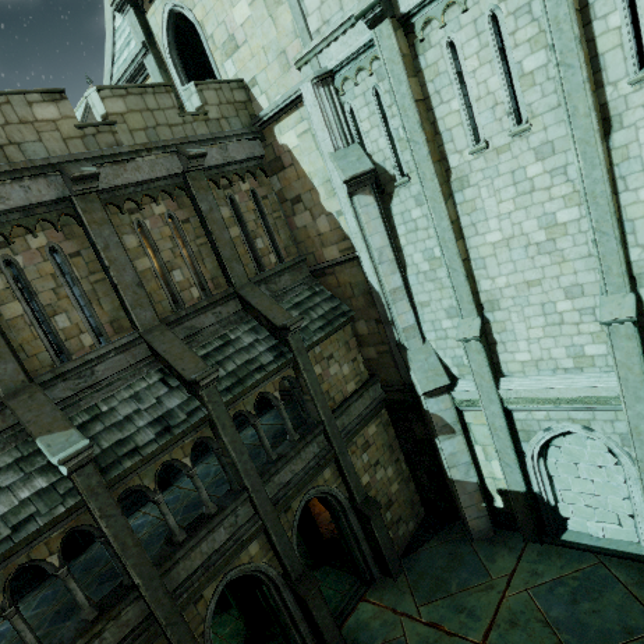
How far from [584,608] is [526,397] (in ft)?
18.2

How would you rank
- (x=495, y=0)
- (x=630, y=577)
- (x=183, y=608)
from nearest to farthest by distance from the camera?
(x=183, y=608), (x=495, y=0), (x=630, y=577)

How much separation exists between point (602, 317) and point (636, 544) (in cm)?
717

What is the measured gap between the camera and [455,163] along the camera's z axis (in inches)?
463

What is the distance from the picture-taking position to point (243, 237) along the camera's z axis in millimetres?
13862

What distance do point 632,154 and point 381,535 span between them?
38.9 ft

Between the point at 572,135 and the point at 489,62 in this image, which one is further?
the point at 489,62

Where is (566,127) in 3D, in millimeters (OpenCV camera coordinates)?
(4932, -3884, 9628)

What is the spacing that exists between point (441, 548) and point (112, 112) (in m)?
16.2

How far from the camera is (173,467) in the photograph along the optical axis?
15.6m

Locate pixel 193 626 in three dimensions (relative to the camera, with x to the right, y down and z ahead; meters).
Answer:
(-2.97, 7.00, 9.55)

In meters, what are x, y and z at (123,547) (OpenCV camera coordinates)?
(-4.04, 4.58, 8.54)

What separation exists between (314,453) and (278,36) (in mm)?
11913

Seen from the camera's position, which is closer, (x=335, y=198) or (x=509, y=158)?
(x=509, y=158)

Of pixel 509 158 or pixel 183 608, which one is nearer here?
pixel 183 608

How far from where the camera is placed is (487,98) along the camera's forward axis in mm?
10804

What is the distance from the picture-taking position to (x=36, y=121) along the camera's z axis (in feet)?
32.6

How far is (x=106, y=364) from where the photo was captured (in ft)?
33.8

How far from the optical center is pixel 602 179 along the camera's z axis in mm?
9565

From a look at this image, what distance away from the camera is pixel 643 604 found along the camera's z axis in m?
10.8

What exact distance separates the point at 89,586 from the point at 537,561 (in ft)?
41.8

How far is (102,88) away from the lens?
11.1 meters

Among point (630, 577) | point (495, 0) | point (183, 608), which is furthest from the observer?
point (630, 577)
